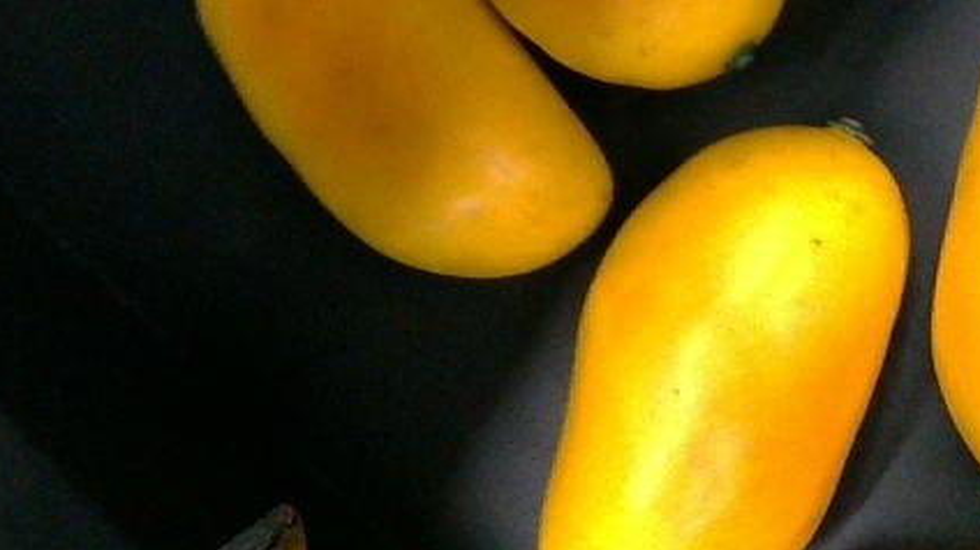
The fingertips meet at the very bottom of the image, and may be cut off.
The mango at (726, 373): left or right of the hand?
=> right
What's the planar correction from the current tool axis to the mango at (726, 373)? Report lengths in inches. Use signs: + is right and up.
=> 0.6, -1.0
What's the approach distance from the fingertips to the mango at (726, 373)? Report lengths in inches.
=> 3.0
